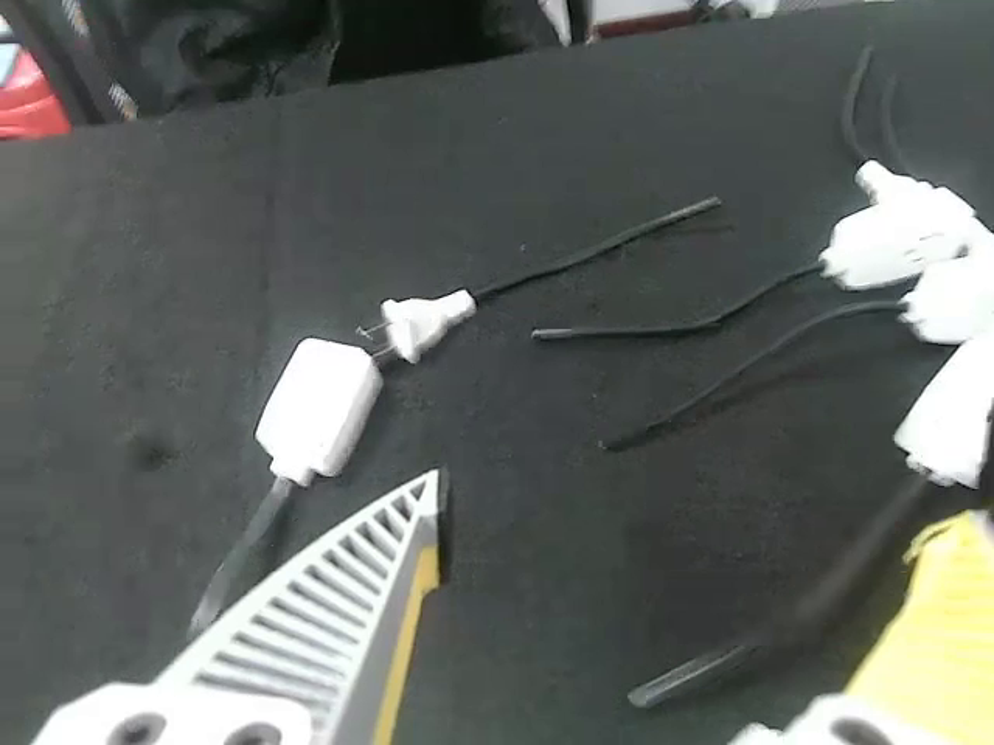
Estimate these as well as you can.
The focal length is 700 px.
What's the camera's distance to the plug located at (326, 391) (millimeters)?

About 289 millimeters.

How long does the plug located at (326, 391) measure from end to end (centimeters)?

Best guess, 6.1 centimeters.

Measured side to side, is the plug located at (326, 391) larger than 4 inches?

no

